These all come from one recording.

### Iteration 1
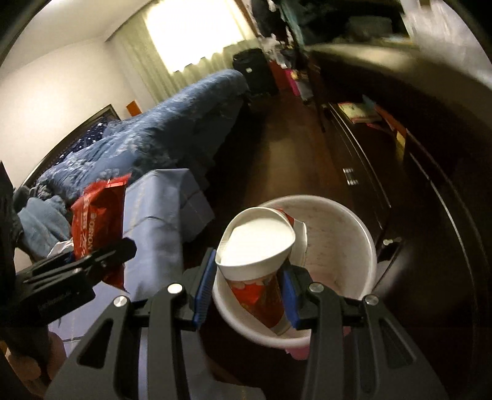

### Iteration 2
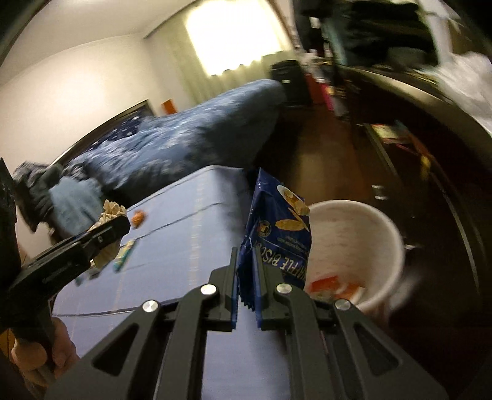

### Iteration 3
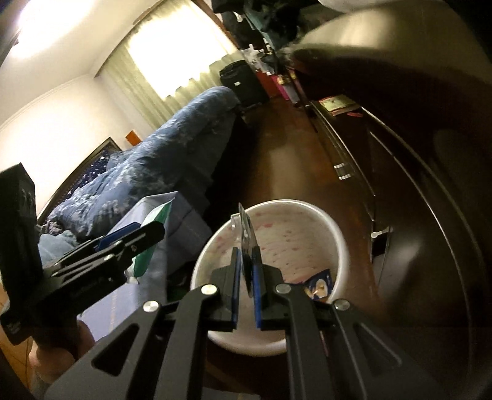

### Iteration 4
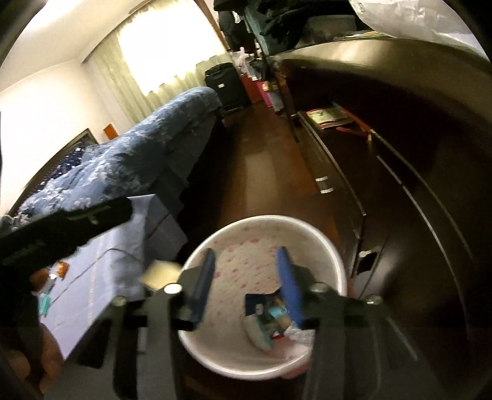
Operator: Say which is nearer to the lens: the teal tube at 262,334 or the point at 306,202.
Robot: The teal tube at 262,334.
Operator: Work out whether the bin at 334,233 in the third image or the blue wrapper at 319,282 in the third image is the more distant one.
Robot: The blue wrapper.
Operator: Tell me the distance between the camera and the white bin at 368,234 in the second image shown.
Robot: Around 32.0 centimetres.
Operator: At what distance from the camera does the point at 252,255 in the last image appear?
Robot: Around 32.8 centimetres.
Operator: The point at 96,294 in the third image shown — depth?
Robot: Around 7.2 centimetres.
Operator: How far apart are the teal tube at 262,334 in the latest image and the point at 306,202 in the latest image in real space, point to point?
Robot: Around 64.6 centimetres.
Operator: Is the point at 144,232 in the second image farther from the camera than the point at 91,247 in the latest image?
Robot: Yes.
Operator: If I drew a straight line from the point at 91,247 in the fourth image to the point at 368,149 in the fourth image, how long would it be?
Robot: Around 66.2 centimetres.
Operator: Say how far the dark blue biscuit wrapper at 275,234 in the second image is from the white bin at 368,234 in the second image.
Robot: Around 29.1 centimetres.
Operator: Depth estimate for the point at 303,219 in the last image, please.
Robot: Around 79.4 centimetres.
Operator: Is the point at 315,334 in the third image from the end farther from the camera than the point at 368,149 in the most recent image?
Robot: No.
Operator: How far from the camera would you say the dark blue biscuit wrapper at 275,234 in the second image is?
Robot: Around 13.9 centimetres.
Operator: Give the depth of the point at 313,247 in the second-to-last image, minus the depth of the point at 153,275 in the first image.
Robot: 14.7 centimetres.
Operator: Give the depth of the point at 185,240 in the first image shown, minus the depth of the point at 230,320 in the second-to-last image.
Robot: 50.1 centimetres.
